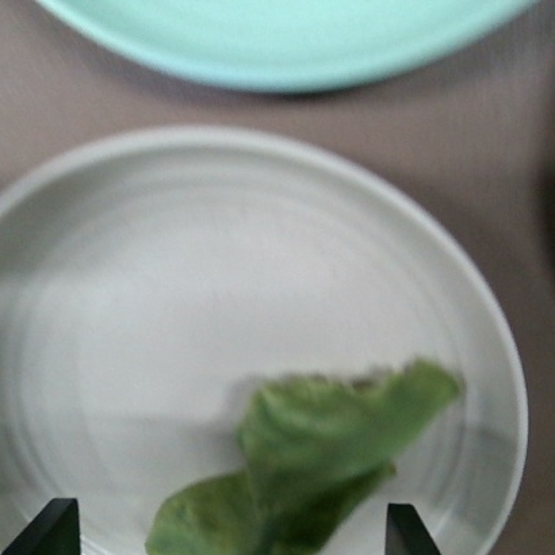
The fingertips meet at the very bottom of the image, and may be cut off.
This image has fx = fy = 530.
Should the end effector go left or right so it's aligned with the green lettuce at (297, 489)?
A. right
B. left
A
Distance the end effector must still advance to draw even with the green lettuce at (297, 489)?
0.007 meters.
